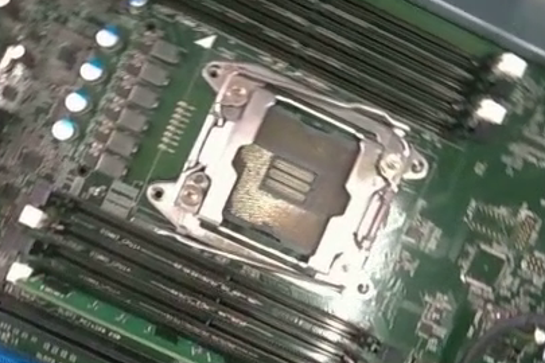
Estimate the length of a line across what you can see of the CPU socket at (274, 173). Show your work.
True size ≈ 8.5 cm
Endpoints: (195, 144), (387, 216)
Size in pixels = sqrt((387 - 195)^2 + (216 - 144)^2) = 205 px
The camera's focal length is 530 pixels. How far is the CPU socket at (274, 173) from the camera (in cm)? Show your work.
Depth = focal length * true size / size in pixels = 530 * 8.5 / 205 = 22.0 cm
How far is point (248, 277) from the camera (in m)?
0.219
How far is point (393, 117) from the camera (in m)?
0.222
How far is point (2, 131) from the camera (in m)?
0.220
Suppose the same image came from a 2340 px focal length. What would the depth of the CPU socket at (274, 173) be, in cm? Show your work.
Depth = focal length * true size / size in pixels = 2340 * 8.5 / 205 = 97.0 cm
